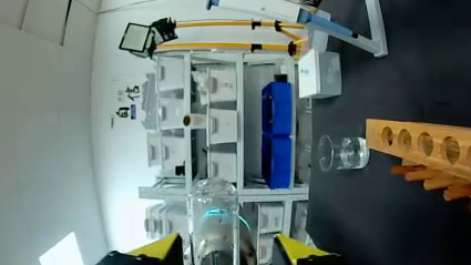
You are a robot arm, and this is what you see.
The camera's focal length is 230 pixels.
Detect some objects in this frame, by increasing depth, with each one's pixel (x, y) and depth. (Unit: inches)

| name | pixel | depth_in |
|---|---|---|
| clear glass beaker | [333, 153] | 14.4 |
| white plastic box | [319, 73] | 18.2 |
| blue plastic bin | [277, 101] | 68.2 |
| white storage bin | [223, 126] | 69.0 |
| white storage bin | [222, 84] | 69.4 |
| white storage bin | [170, 72] | 69.5 |
| blue plastic bin | [276, 151] | 70.6 |
| white storage bin | [171, 111] | 72.8 |
| white storage bin | [223, 165] | 74.7 |
| white plastic box | [153, 141] | 76.8 |
| white storage bin | [173, 153] | 77.2 |
| white storage bin | [270, 215] | 77.9 |
| metal shelving unit | [251, 187] | 78.5 |
| white storage bin | [265, 241] | 78.7 |
| white storage bin | [153, 224] | 79.4 |
| white storage bin | [174, 216] | 79.6 |

